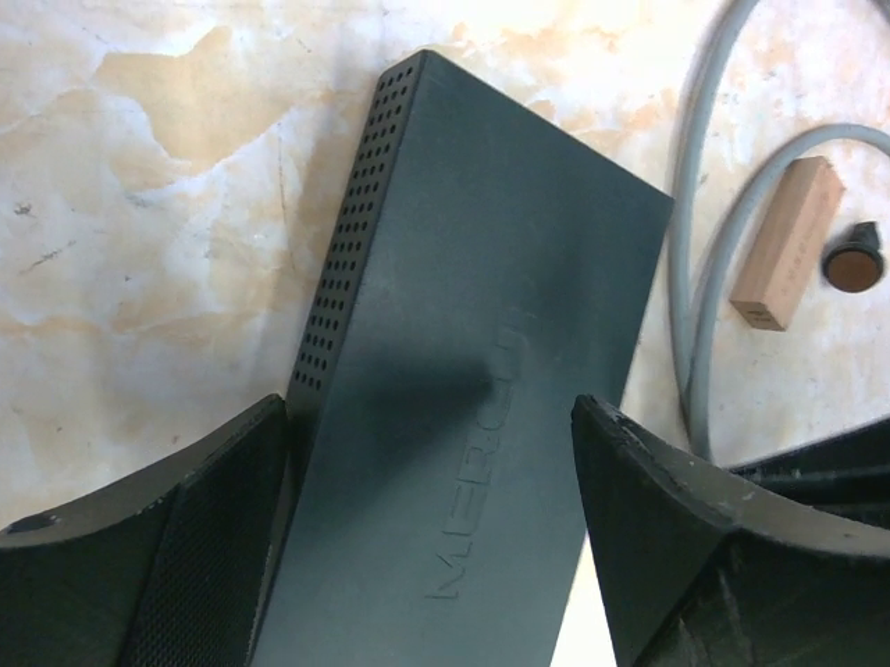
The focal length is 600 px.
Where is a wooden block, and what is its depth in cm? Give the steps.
Position in the image: (804, 204)
Opposite edges: (754, 325), (825, 159)
Size in pixels = sqrt((825 - 754)^2 + (325 - 159)^2) = 181 px
True size ≈ 7.9 cm
Distance = focal length * true size / size in pixels = 600 * 7.9 / 181 = 26.2 cm
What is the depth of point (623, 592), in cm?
11.2
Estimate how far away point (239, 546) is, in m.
0.111
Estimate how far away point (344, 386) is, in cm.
14.1
